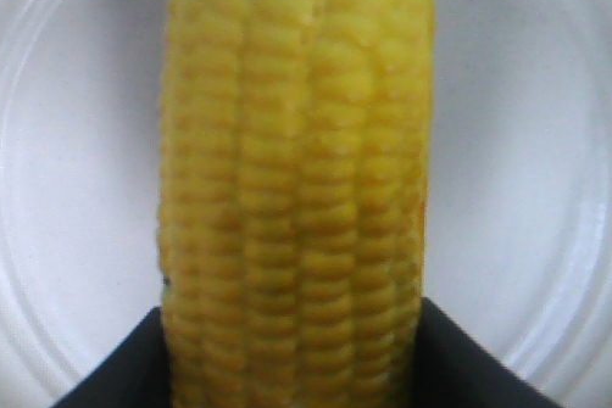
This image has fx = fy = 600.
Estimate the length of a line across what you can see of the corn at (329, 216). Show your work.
Physical span ≈ 4.3 cm
Edges: (159, 213), (422, 219)
Span in the image = √((422 − 159)² + (219 − 213)²) = 263 px
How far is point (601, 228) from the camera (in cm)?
14.8
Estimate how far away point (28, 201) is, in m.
0.160
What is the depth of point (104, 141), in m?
0.156
